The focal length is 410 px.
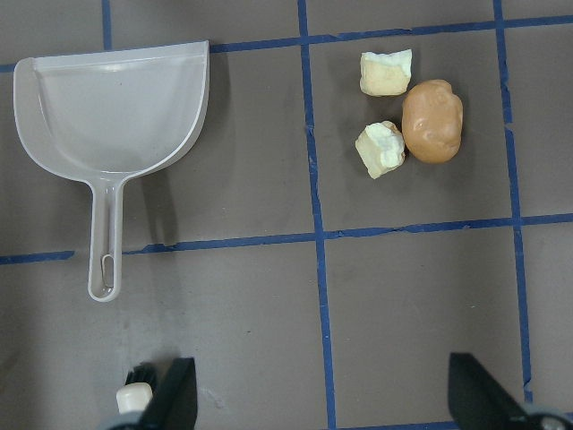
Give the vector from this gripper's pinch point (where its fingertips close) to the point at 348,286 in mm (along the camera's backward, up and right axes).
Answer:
(-342, -30, 58)

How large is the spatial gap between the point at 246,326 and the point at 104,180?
0.24 meters

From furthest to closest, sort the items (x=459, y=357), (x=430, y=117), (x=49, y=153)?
(x=49, y=153)
(x=430, y=117)
(x=459, y=357)

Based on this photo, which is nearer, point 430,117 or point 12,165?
point 430,117

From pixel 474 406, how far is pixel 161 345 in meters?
0.45

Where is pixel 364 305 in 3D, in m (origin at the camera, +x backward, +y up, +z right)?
(-0.501, -0.114, 0.088)

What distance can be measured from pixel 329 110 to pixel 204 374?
1.166 feet

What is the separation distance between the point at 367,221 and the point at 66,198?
372 millimetres

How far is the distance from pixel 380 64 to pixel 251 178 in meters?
0.20

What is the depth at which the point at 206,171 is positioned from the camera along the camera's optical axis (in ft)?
1.67

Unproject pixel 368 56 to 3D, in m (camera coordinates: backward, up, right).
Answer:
(-0.470, 0.177, 0.087)

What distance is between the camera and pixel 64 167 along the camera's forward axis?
0.48 m

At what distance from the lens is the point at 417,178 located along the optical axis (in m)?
0.50

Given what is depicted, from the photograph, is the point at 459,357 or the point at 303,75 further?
the point at 303,75

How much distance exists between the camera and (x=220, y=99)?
0.51m

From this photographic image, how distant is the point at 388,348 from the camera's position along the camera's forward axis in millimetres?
500

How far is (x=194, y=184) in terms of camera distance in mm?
508

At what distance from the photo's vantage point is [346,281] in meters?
0.50

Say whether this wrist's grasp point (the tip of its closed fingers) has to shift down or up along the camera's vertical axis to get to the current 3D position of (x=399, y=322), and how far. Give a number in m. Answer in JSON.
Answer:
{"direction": "down", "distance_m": 0.074}

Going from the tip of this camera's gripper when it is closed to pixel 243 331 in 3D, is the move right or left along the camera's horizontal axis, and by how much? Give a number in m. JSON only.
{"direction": "left", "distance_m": 0.069}

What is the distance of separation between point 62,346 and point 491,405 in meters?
0.53

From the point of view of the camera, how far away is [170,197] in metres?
0.51

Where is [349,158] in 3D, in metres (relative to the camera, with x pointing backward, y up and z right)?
(-0.503, 0.066, 0.070)

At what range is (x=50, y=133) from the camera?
0.50m

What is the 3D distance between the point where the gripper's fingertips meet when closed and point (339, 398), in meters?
0.38

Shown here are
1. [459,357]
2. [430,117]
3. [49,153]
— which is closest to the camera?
[459,357]

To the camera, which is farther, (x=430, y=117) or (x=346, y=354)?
(x=346, y=354)
